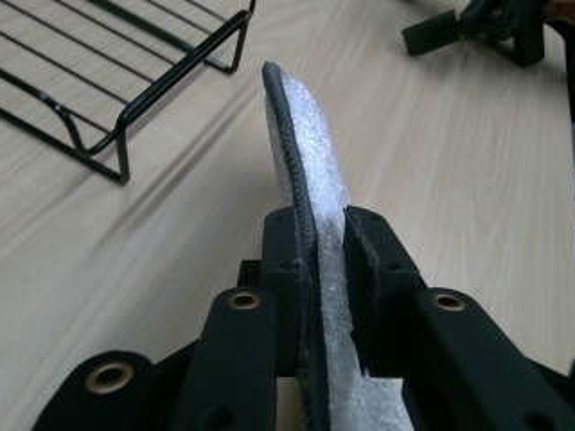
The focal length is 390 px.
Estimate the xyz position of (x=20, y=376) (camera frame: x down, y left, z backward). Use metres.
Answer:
(0.055, 0.091, -0.131)

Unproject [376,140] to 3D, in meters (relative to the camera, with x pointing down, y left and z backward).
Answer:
(-0.048, -0.057, -0.251)

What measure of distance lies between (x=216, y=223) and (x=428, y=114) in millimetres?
187

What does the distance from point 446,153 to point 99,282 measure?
22.5 cm

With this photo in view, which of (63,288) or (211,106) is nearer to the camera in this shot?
(63,288)

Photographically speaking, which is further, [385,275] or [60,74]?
[60,74]

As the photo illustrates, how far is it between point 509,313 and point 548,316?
26 millimetres

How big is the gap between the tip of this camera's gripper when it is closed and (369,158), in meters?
0.140

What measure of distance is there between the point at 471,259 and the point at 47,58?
10.25 inches

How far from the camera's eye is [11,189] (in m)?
0.166

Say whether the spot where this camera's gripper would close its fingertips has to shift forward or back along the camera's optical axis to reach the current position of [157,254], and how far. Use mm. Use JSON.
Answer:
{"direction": "forward", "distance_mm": 56}

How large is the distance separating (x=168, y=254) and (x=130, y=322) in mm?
33

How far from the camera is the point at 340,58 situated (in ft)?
0.965

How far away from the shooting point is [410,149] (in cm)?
25.7

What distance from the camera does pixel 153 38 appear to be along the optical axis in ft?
0.806

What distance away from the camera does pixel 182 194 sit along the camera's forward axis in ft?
0.618

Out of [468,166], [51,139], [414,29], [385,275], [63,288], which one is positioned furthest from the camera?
[414,29]

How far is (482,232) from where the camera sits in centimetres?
23.3

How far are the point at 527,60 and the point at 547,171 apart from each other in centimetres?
13.6

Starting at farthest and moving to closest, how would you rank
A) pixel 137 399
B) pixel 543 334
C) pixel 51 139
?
pixel 543 334 → pixel 51 139 → pixel 137 399

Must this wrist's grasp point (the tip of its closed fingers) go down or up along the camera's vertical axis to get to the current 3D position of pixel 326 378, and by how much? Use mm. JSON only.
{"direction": "down", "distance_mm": 28}

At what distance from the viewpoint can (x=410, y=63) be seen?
1.041ft

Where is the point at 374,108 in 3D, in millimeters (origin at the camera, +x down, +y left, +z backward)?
(-74, -60, -270)

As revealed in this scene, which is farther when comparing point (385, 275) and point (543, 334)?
point (543, 334)

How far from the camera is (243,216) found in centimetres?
19.2

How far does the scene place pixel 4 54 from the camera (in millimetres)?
204

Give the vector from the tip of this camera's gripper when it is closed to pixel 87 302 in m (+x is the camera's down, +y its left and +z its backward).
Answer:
(0.027, 0.088, -0.037)
